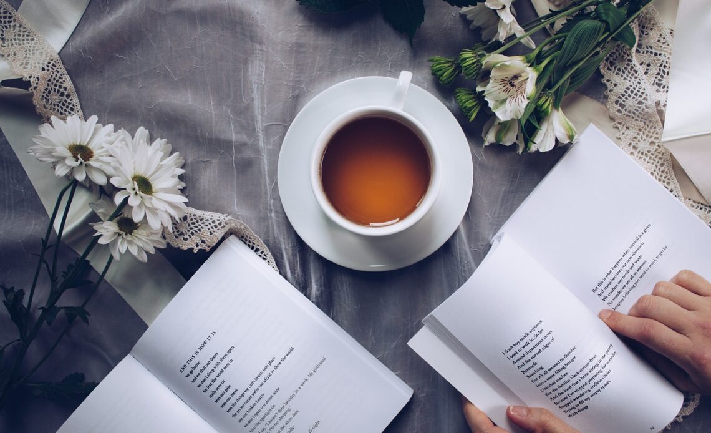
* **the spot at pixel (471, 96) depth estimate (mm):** 426
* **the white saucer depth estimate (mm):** 424
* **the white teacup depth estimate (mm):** 394
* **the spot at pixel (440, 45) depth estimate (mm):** 444
